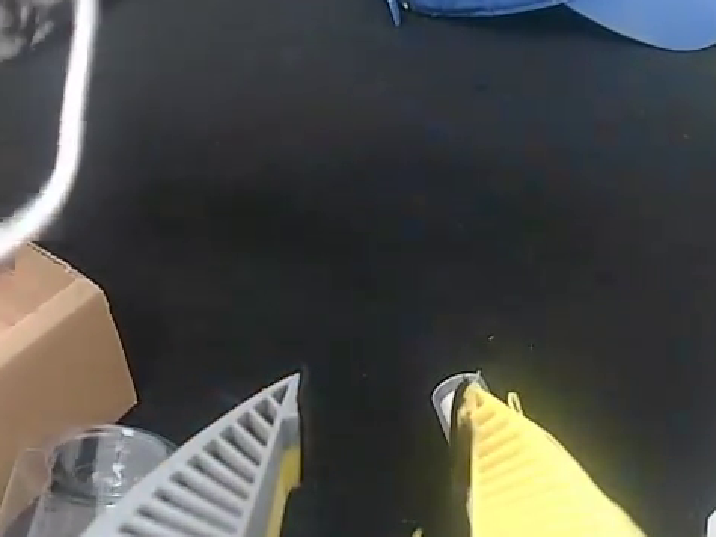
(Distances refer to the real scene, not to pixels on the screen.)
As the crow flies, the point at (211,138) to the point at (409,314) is 15 cm.
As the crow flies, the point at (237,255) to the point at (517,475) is 20 cm.
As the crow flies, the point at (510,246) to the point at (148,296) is 15 cm.
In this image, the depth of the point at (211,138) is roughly 35 cm.
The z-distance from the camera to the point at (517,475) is 10 cm.
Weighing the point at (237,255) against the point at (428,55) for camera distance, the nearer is the point at (237,255).
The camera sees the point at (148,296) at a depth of 27 cm.
